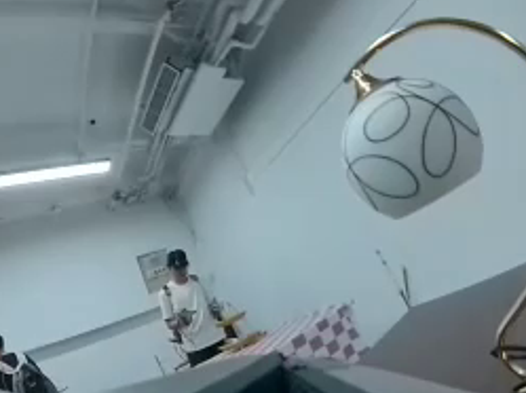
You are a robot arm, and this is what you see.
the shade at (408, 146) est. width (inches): 4
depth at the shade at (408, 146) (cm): 22
